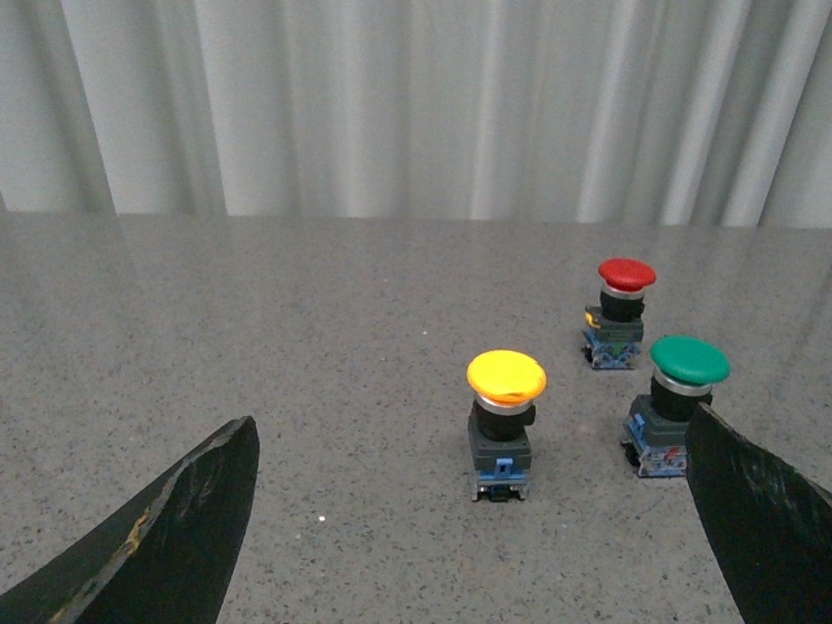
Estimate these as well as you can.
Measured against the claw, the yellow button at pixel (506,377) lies right.
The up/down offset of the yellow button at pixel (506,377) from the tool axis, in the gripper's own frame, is 0.083m down.
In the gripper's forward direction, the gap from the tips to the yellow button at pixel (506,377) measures 0.125m.
